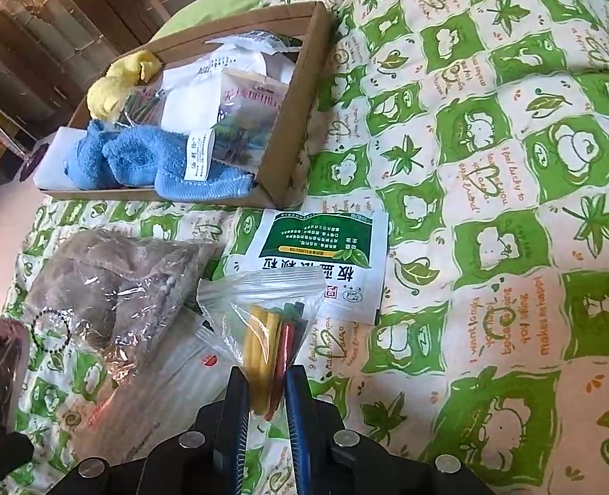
Pixel (107, 480) or the crinkly zip bag near (261, 311), which one's closer? Reply in plain English.
Answer: Pixel (107, 480) is closest.
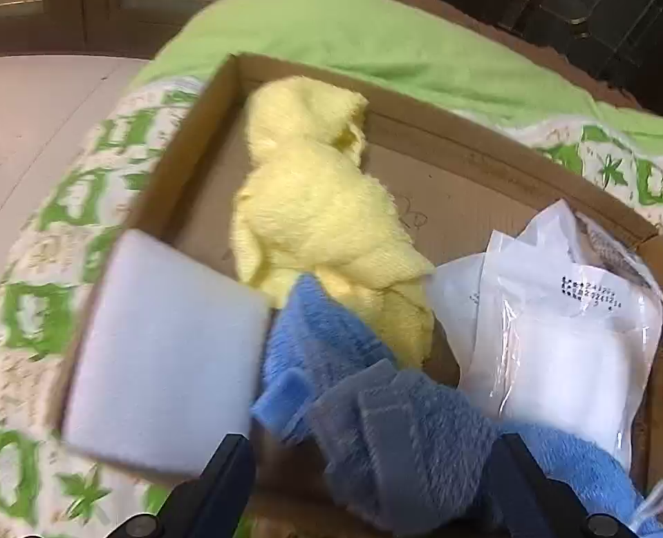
The crumpled blue terry towel near (393, 429) or pixel (658, 470), which one's closer? Reply in plain English.
Answer: The crumpled blue terry towel near (393, 429) is closest.
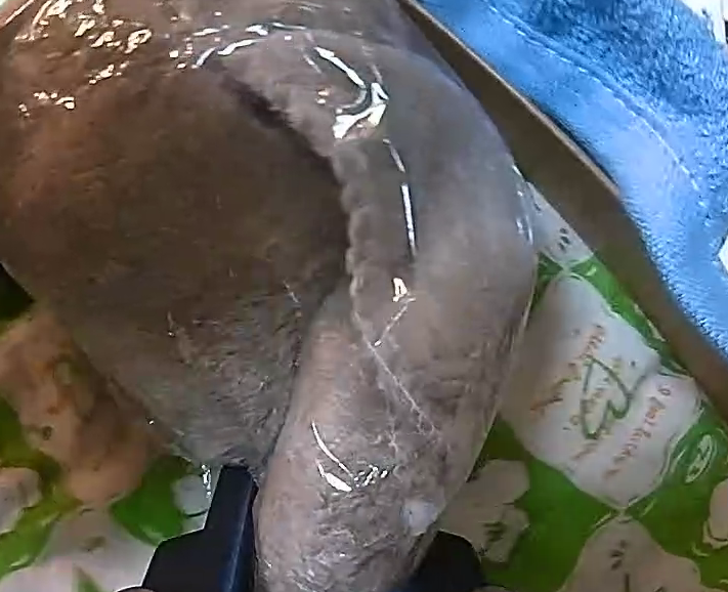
Pixel (514, 85) or pixel (385, 146), which one's closer? Reply in plain English.
Answer: Pixel (385, 146) is closest.
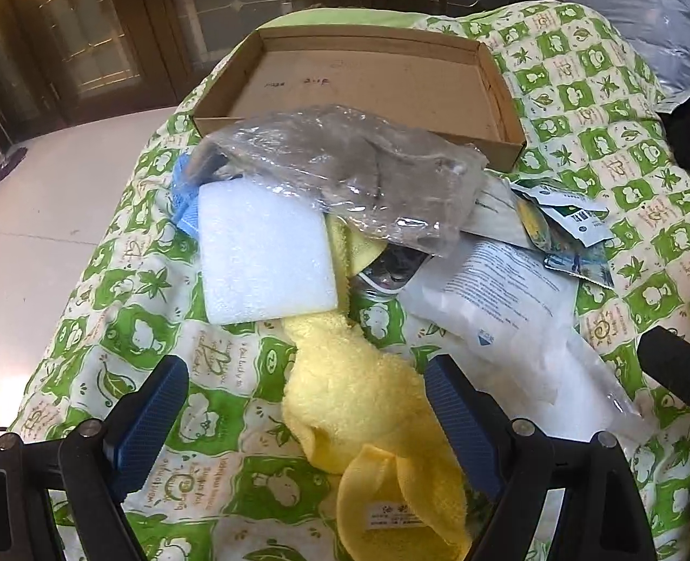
The green-and-white quilt near (133, 335) or pixel (270, 461), which one's closer? Reply in plain English.
Answer: Pixel (270, 461) is closest.
